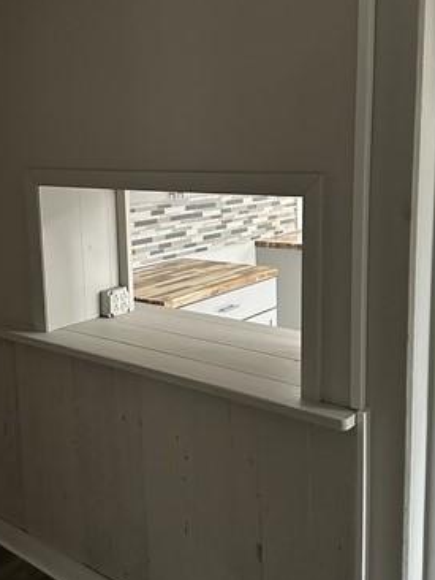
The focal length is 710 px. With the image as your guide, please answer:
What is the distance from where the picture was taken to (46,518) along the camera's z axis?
2.46 meters

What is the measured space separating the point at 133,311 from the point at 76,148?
654 mm

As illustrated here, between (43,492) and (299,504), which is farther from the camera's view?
(43,492)

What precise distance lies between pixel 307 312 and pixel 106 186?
28.1 inches

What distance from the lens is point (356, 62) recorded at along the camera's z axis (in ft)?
4.89

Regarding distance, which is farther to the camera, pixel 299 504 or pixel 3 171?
pixel 3 171

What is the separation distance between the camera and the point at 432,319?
163 cm

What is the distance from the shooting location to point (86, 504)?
230cm

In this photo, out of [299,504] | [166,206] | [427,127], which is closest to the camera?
[427,127]

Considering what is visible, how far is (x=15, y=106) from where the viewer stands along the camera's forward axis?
2.20m

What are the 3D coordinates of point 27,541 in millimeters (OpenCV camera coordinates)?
(-683, 899, 2558)

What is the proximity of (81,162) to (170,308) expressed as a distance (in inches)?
28.3

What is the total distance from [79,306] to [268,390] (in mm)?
848

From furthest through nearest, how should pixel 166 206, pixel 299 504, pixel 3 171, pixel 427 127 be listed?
pixel 166 206, pixel 3 171, pixel 299 504, pixel 427 127

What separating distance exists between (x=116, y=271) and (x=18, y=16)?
872 millimetres

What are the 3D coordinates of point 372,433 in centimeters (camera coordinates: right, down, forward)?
(36, 33, 165)

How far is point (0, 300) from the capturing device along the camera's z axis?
7.92 ft

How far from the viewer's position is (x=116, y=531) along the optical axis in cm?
222

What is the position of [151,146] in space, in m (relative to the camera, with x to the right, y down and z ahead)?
(-0.18, -0.38, 1.87)

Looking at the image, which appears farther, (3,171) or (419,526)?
(3,171)

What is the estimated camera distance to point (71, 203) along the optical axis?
2.27 m

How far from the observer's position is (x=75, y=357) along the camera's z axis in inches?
85.8

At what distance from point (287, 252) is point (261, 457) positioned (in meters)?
2.46
